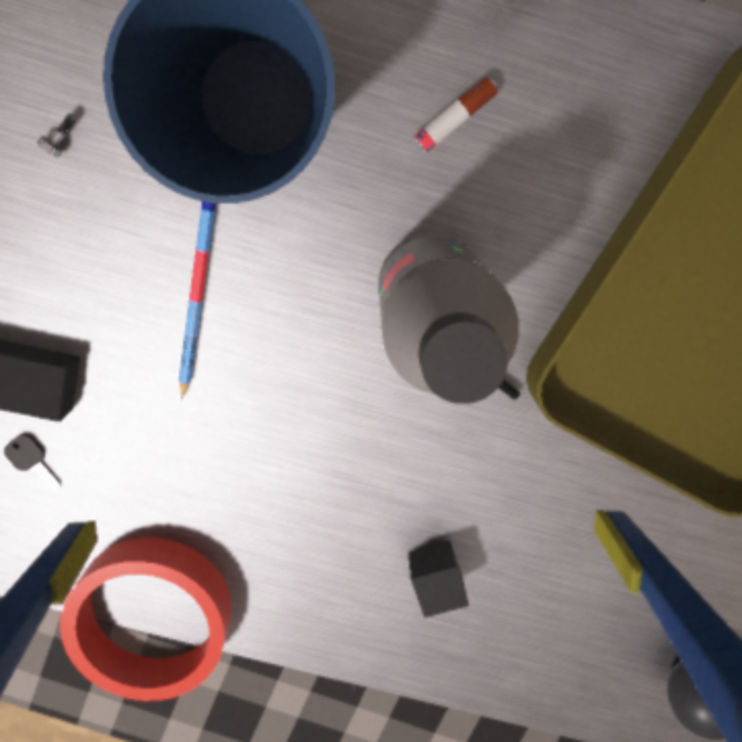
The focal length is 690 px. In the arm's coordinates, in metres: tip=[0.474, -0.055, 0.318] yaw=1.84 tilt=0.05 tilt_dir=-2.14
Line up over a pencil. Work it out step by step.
Pencil: at (196, 294)
Where the gripper would land: (357, 293)
Gap right in the picture ≈ -0.085 m
Gap up in the picture ≈ 0.002 m
Picture right, in the arm's axes = (cos(yaw), sin(yaw)) = (cos(1.84), sin(1.84)) = (-0.266, 0.964)
Picture up, in the arm's axes = (-sin(yaw), cos(yaw)) = (-0.964, -0.266)
Move = gap right · picture right + gap up · picture up = -0.085 · (-0.266, 0.964) + 0.002 · (-0.964, -0.266) = (0.021, -0.082) m
Goal = tip + move = (0.474, -0.055) + (0.021, -0.082) = (0.495, -0.137) m
Length of the move = √(0.021² + (-0.082)²) = 0.085 m
Lined up already (within 0.02 m)? 0.085 ≥ 0.02, so no
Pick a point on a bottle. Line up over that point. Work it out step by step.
Bottle: at (444, 319)
Where the gripper would land: (357, 293)
Gap right in the picture ≈ 0.031 m
Gap up in the picture ≈ 0.019 m (measured in the arm's xy plane; from this camera angle, the point appears below the landing spot)
Picture right, in the arm's axes = (cos(yaw), sin(yaw)) = (cos(1.84), sin(1.84)) = (-0.266, 0.964)
Picture up, in the arm's axes = (-sin(yaw), cos(yaw)) = (-0.964, -0.266)
Move = gap right · picture right + gap up · picture up = 0.031 · (-0.266, 0.964) + 0.019 · (-0.964, -0.266) = (-0.027, 0.025) m
Goal = tip + move = (0.474, -0.055) + (-0.027, 0.025) = (0.447, -0.030) m
Length of the move = √((-0.027)² + 0.025²) = 0.037 m
Lined up already (within 0.02 m)? 0.037 ≥ 0.02, so no
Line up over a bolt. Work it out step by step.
Bolt: at (56, 136)
Where the gripper would land: (357, 293)
Gap right in the picture ≈ -0.147 m
Gap up in the picture ≈ 0.081 m
Picture right, in the arm's axes = (cos(yaw), sin(yaw)) = (cos(1.84), sin(1.84)) = (-0.266, 0.964)
Picture up, in the arm's axes = (-sin(yaw), cos(yaw)) = (-0.964, -0.266)
Move = gap right · picture right + gap up · picture up = -0.147 · (-0.266, 0.964) + 0.081 · (-0.964, -0.266) = (-0.039, -0.163) m
Goal = tip + move = (0.474, -0.055) + (-0.039, -0.163) = (0.435, -0.218) m
Length of the move = √((-0.039)² + (-0.163)²) = 0.168 m
Lined up already (within 0.02 m)? 0.168 ≥ 0.02, so no
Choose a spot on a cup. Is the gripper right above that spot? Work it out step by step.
Cup: at (218, 81)
Where the gripper would land: (357, 293)
Gap right in the picture ≈ -0.067 m
Gap up in the picture ≈ 0.107 m
Picture right, in the arm's axes = (cos(yaw), sin(yaw)) = (cos(1.84), sin(1.84)) = (-0.266, 0.964)
Picture up, in the arm's axes = (-sin(yaw), cos(yaw)) = (-0.964, -0.266)
Move = gap right · picture right + gap up · picture up = -0.067 · (-0.266, 0.964) + 0.107 · (-0.964, -0.266) = (-0.085, -0.093) m
Goal = tip + move = (0.474, -0.055) + (-0.085, -0.093) = (0.389, -0.148) m
Length of the move = √((-0.085)² + (-0.093)²) = 0.126 m
Lined up (within 0.02 m)? 0.126 ≥ 0.02, so no
